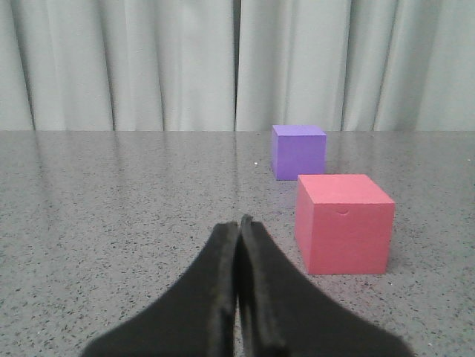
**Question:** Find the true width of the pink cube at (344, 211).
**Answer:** 8.1 cm

